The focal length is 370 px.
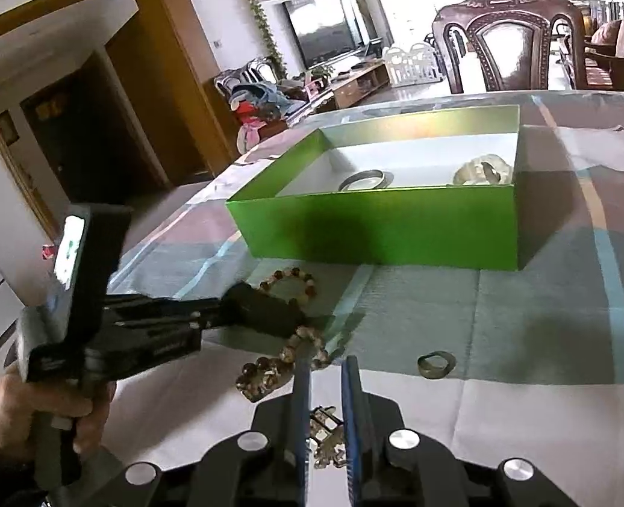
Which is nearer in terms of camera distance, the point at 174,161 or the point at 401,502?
the point at 401,502

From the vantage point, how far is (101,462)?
233 millimetres

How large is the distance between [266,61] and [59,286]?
4104 millimetres

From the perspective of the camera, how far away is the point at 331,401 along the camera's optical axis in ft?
0.727

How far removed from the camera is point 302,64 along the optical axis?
4090 mm

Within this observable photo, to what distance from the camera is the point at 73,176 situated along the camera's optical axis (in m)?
3.968

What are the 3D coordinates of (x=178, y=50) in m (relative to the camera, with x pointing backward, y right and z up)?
(-2.863, -1.225, 1.860)

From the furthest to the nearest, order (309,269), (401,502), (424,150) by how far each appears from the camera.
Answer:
(424,150) → (309,269) → (401,502)

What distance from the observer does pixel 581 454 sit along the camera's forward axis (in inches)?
5.08

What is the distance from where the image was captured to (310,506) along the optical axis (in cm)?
16.6

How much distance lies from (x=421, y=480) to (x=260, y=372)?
0.211 meters

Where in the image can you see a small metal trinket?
[325,441]

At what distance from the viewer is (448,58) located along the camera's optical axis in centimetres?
92.2

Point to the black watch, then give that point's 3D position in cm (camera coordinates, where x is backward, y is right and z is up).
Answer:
(433, 371), at (-21.2, 7.5, -7.2)

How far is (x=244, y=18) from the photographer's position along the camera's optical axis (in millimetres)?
3399

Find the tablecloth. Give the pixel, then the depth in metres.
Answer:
[605, 426], 0.133 metres

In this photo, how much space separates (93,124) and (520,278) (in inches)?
205.12

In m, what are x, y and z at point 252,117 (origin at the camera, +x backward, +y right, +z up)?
(-3.105, -0.529, 1.208)

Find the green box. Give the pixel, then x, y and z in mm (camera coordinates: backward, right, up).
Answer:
[382, 230], at (-292, 56, 19)

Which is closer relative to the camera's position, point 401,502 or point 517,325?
point 401,502

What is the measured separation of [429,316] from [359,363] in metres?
0.060
